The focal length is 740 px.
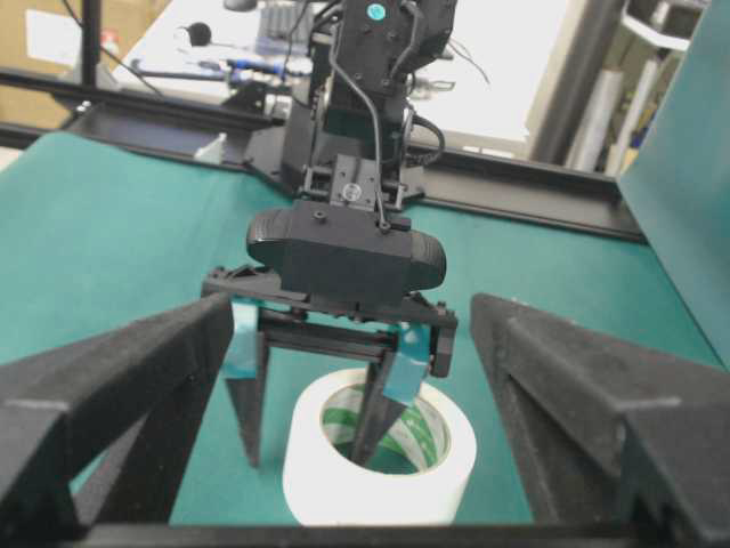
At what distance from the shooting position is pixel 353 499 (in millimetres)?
386

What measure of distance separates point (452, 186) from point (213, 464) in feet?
1.662

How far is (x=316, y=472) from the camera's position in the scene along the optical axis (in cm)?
39.4

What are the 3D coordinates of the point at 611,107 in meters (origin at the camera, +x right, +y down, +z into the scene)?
(0.742, -0.525, 2.198)

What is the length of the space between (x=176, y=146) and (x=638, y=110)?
1.562 m

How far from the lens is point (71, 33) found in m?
2.050

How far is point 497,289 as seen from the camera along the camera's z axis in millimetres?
675

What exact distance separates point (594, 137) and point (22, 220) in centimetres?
193.9

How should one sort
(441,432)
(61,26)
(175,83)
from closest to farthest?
1. (441,432)
2. (175,83)
3. (61,26)

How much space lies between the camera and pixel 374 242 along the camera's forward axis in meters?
0.313

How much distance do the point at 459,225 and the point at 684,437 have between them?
70.4 cm

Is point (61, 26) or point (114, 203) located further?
point (61, 26)

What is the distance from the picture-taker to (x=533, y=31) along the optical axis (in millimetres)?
2260

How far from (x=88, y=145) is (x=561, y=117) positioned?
168.7 centimetres

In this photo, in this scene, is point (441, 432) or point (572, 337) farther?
point (441, 432)

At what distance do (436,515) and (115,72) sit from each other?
0.862m

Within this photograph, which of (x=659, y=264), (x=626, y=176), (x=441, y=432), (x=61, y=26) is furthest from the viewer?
(x=61, y=26)

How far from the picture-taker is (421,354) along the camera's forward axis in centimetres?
37.9

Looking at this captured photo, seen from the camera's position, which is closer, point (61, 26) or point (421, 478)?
point (421, 478)

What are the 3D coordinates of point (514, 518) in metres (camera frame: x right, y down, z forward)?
(0.093, 0.142, 0.451)

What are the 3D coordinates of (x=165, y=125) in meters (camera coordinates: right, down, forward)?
(-0.228, -0.187, 0.866)

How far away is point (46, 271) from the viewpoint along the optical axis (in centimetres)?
57.3

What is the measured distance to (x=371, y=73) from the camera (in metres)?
0.382
